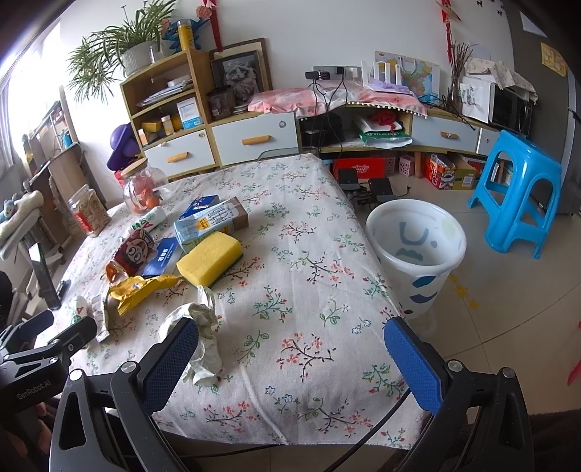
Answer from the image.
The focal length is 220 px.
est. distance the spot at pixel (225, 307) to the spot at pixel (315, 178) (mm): 344
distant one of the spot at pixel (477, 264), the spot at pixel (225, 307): spot at pixel (477, 264)
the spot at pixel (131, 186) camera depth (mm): 424
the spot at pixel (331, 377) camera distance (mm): 187
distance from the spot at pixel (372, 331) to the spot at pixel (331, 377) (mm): 65
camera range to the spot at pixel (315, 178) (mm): 476
